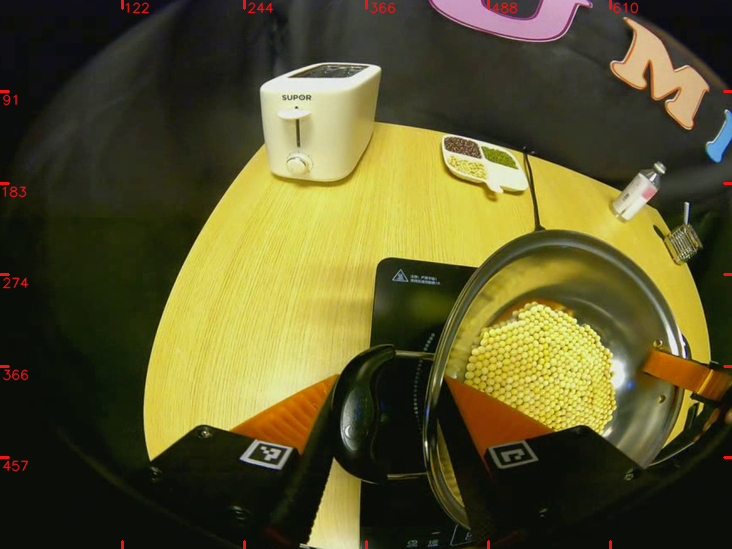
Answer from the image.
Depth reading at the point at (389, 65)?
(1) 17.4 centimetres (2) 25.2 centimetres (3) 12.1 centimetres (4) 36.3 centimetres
(4) 36.3 centimetres
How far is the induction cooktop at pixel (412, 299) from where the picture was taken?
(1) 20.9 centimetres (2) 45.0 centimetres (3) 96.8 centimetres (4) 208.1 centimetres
(1) 20.9 centimetres
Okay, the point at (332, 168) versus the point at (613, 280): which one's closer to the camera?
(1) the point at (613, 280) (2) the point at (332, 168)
(1) the point at (613, 280)
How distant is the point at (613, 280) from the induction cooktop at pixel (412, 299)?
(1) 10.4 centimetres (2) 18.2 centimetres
(2) 18.2 centimetres
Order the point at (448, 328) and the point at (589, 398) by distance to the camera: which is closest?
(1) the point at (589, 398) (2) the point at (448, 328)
(2) the point at (448, 328)
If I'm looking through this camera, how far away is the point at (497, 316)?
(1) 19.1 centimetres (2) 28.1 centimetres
(1) 19.1 centimetres
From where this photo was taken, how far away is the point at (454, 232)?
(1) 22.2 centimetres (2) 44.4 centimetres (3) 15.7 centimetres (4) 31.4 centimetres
(4) 31.4 centimetres
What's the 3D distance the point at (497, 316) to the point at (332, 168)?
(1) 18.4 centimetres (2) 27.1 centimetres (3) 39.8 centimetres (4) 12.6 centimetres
(2) 27.1 centimetres
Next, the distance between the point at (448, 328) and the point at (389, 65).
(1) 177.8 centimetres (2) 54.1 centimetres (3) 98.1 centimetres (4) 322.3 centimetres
(2) 54.1 centimetres
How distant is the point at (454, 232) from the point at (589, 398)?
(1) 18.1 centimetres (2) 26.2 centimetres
(2) 26.2 centimetres
